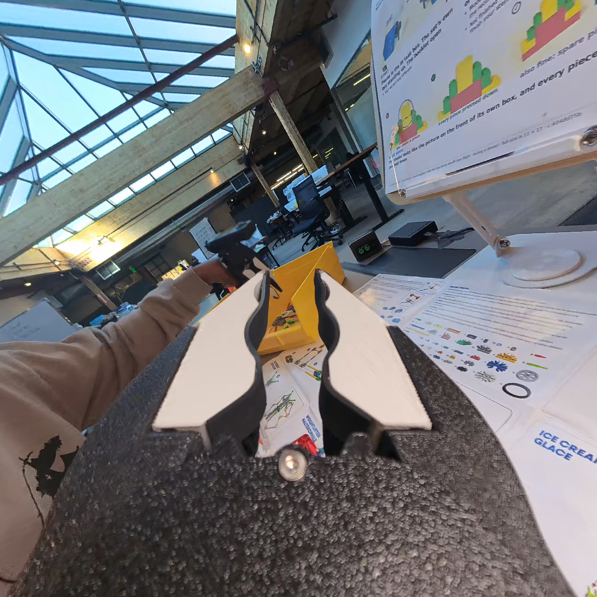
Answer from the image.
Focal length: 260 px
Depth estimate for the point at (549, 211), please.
~1.635 metres
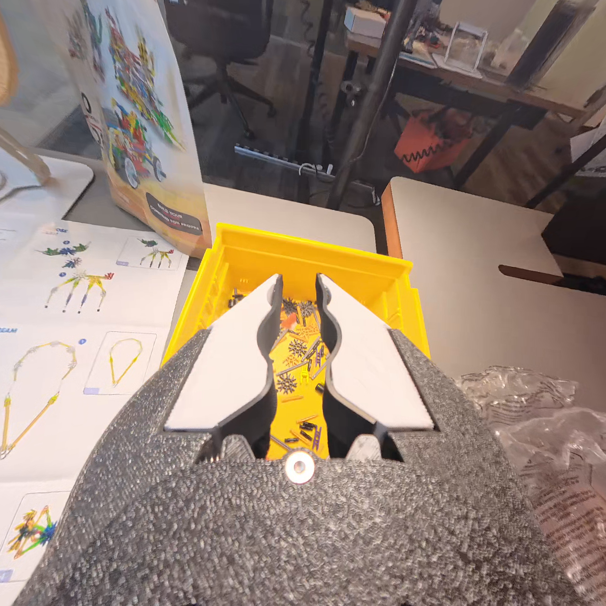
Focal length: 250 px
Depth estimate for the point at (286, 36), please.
~2.811 metres
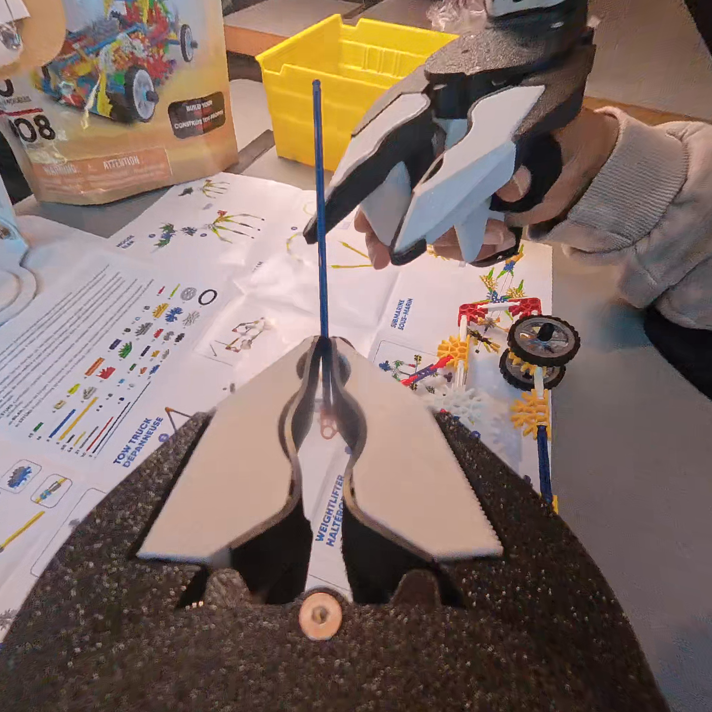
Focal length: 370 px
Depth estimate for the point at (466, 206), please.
~0.158 metres
